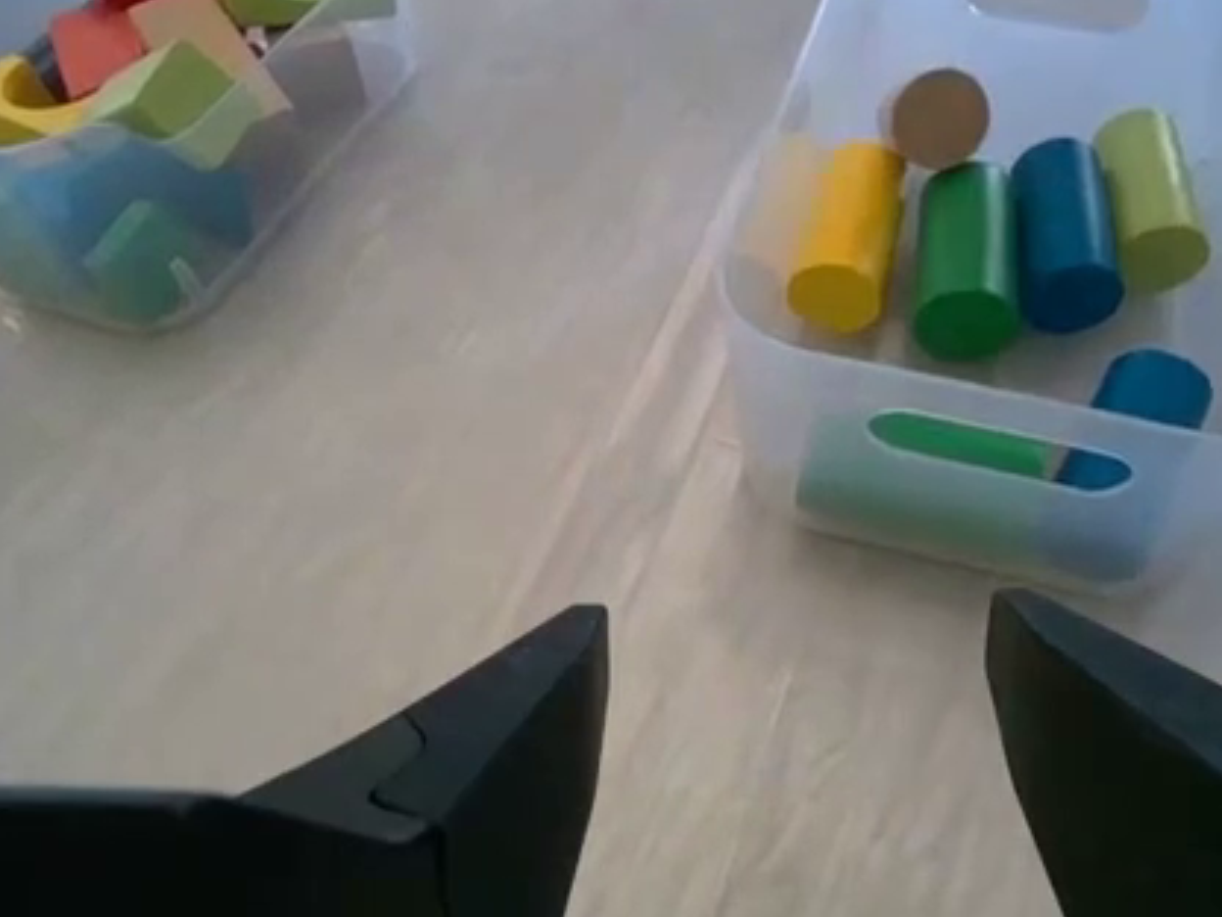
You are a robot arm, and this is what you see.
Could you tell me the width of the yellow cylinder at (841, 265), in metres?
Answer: around 0.026 m
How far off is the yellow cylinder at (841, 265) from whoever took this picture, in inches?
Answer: around 11.1 in
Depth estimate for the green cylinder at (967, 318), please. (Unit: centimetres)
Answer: around 27.8 cm
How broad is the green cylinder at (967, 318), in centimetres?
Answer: around 2.8 cm
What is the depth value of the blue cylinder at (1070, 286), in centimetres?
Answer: around 28.4 cm
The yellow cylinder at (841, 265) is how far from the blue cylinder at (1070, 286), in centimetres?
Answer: around 6.9 cm
